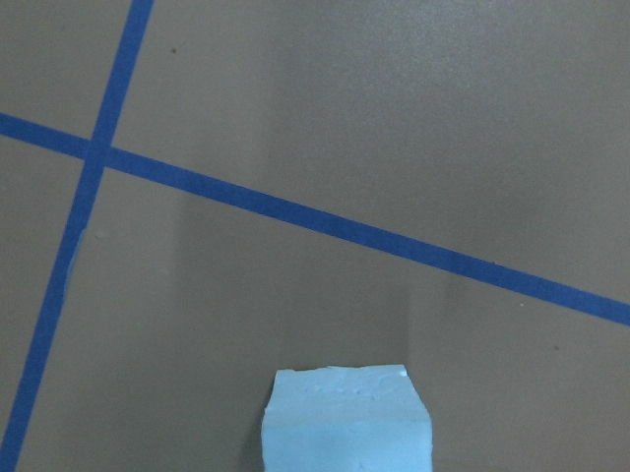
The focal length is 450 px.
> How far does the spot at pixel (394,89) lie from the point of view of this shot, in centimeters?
21 cm
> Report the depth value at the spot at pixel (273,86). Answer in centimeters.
21 cm
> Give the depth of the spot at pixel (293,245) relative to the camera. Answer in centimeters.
21 cm
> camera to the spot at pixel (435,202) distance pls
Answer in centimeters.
21 cm
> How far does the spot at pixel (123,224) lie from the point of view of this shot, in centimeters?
21 cm
